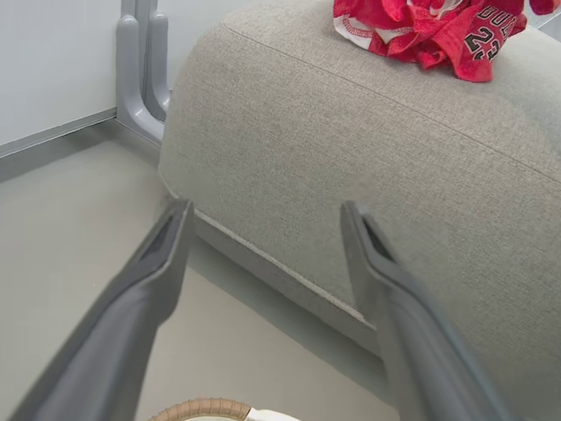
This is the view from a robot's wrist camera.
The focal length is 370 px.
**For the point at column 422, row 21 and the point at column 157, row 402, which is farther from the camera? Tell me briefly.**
My answer is the point at column 157, row 402.

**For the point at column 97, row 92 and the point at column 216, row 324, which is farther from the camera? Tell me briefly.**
My answer is the point at column 97, row 92.

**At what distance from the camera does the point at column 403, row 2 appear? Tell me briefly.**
32 cm or so.

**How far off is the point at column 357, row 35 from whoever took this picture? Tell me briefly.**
The point at column 357, row 35 sits about 34 cm away.

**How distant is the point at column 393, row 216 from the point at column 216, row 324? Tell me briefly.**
That's roughly 27 cm.

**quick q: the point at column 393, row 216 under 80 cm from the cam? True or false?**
True

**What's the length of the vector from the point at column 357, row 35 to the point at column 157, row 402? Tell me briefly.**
Just about 42 cm.

